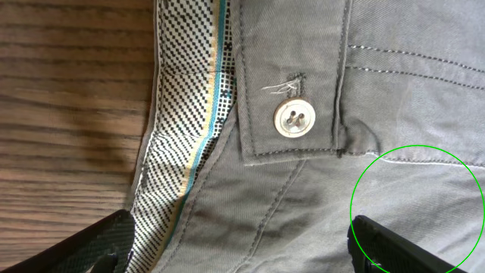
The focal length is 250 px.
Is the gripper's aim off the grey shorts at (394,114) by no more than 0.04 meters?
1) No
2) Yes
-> 1
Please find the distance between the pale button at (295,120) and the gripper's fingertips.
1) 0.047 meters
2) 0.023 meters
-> 1
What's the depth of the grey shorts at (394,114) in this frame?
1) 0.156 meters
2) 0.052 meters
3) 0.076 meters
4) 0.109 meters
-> 4
